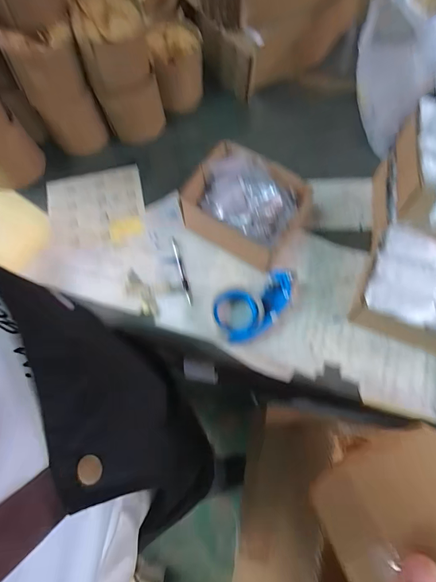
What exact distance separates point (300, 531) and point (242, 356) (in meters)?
0.334

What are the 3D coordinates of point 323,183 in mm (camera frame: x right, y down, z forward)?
(202, -205, 655)

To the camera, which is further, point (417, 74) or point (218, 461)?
point (218, 461)

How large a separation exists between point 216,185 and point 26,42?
38.2 centimetres

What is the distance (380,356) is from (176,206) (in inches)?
17.63

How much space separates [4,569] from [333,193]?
2.203ft

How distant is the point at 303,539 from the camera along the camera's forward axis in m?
0.572

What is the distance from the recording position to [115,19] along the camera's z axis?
0.577 metres

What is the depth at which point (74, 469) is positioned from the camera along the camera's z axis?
0.179 meters

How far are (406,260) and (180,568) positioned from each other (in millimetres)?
1191

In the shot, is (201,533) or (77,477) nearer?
(77,477)

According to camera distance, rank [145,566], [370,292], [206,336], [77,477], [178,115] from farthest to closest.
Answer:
[145,566] > [178,115] > [206,336] > [370,292] > [77,477]

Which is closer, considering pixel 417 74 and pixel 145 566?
pixel 417 74

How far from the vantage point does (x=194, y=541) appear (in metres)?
1.139

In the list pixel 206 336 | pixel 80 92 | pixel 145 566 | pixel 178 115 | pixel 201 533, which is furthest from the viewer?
pixel 201 533

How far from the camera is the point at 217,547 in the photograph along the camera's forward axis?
1119mm

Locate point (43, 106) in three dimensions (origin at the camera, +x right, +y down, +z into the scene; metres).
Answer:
(-0.315, -0.332, 0.622)

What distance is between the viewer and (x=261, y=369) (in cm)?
54.9

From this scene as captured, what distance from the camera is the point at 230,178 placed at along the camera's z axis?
584 millimetres

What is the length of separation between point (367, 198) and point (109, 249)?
49.6cm

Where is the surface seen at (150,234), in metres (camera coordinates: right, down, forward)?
(-0.126, -0.105, 0.635)

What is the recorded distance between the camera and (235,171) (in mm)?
581

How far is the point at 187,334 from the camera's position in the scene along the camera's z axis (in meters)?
0.580
